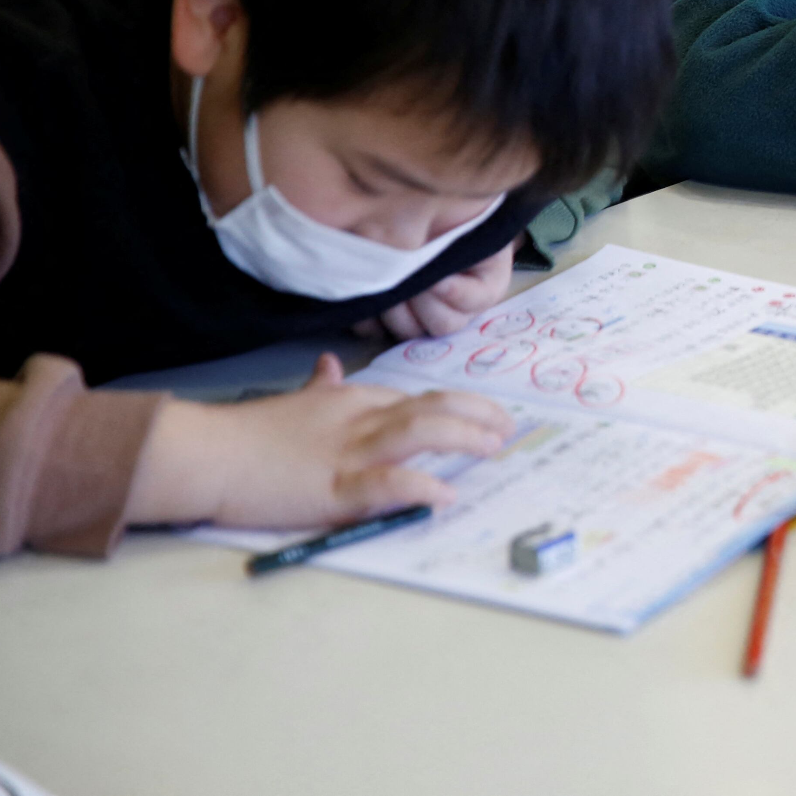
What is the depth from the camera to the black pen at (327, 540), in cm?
247.9
